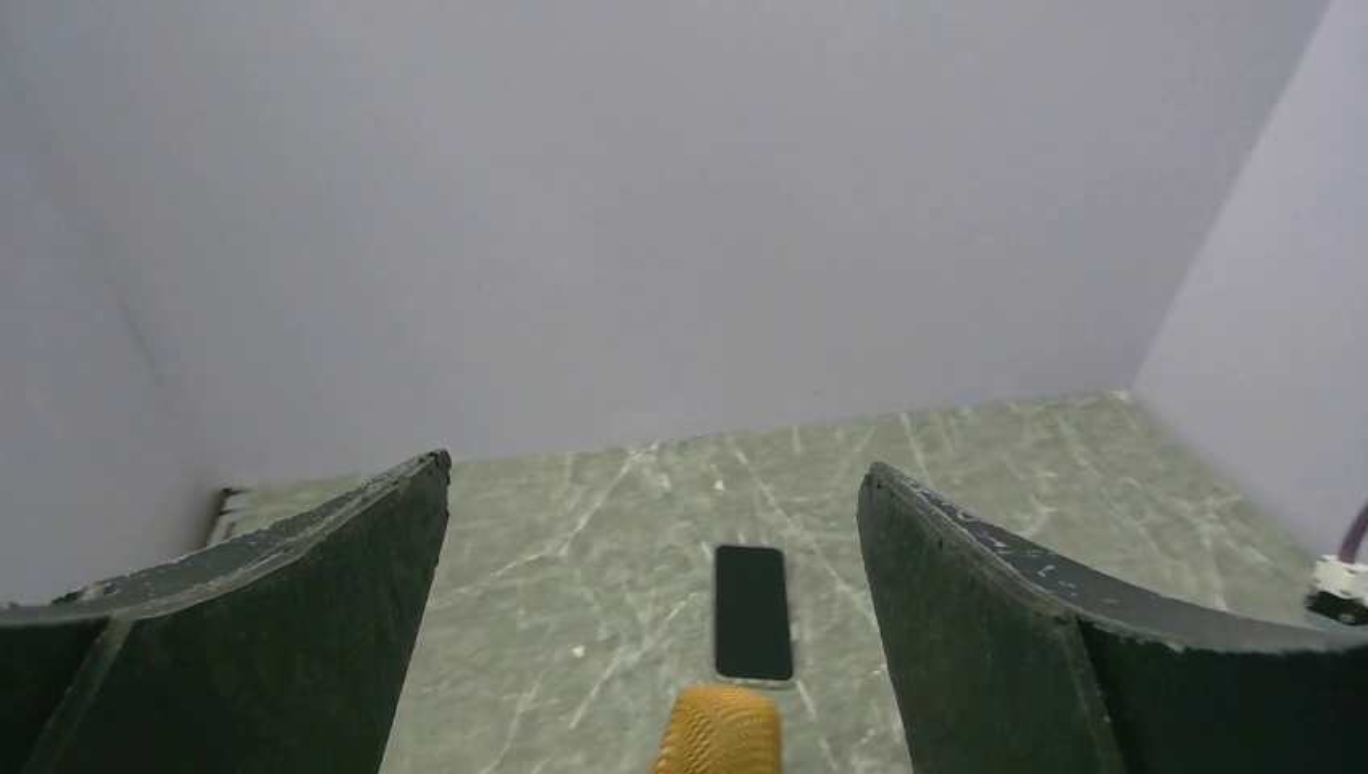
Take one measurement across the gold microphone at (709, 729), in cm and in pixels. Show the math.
Real span ≈ 4.1 cm
Opposite edges: (667, 729), (779, 729)
Span in the image = 779 − 667 = 112 px
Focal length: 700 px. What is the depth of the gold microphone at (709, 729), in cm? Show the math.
Distance from the camera = focal length × real span / span in the image = 700 × 4.1 / 112 = 25.6 cm
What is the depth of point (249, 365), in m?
0.685
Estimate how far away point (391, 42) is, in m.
0.556
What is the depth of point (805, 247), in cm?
74.5
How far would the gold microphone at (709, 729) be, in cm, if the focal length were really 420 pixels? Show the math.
Distance from the camera = focal length × real span / span in the image = 420 × 4.1 / 112 = 15.4 cm
